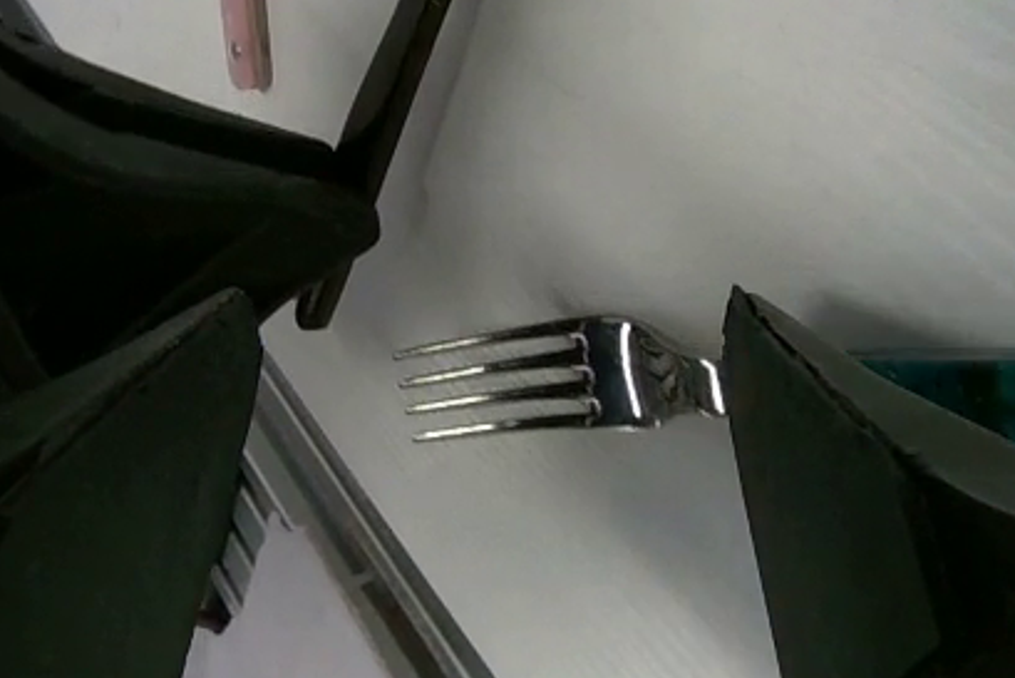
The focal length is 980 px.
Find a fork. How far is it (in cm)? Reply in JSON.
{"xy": [611, 371], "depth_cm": 19.9}
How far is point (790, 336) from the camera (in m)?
0.12
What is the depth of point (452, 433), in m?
0.25
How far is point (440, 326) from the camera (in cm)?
24.7
